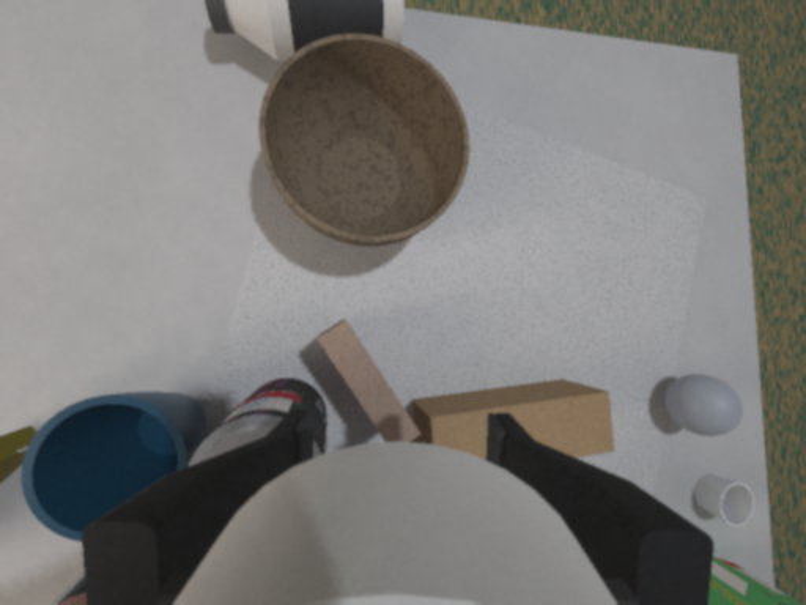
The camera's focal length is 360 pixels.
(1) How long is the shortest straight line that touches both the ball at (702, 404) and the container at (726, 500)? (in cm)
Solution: 5.9
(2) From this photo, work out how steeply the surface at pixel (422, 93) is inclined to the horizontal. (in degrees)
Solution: 81
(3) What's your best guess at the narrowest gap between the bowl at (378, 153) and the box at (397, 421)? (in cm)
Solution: 5.2
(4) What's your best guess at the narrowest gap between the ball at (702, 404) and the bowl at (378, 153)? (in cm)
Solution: 28.4
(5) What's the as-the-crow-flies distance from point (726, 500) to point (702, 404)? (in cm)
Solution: 14.4
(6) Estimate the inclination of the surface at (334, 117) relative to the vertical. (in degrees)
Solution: 41
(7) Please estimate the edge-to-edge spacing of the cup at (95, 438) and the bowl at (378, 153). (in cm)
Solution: 13.9
